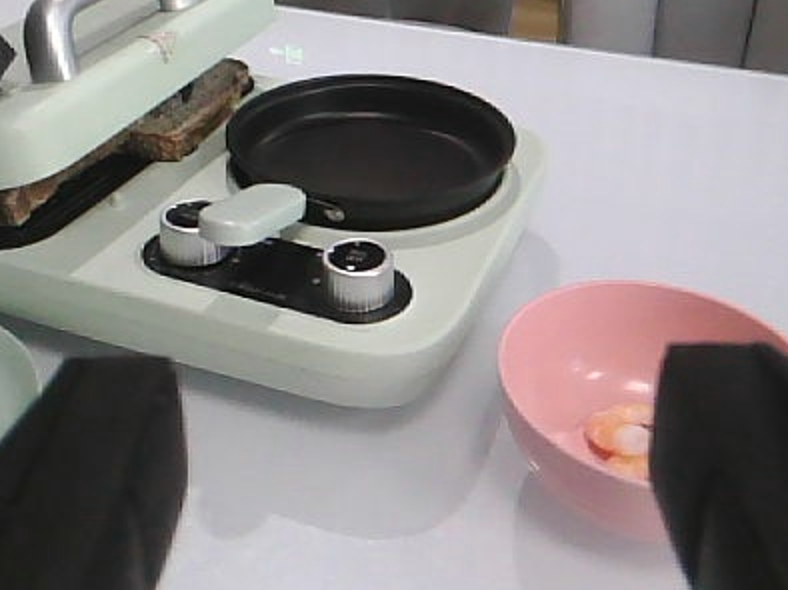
[request] Can you see if the pink bowl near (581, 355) is left of the fingertips?
[reply] no
[request] What's the approach distance from the fingertips to the pink bowl?
[reply] 11.4 inches
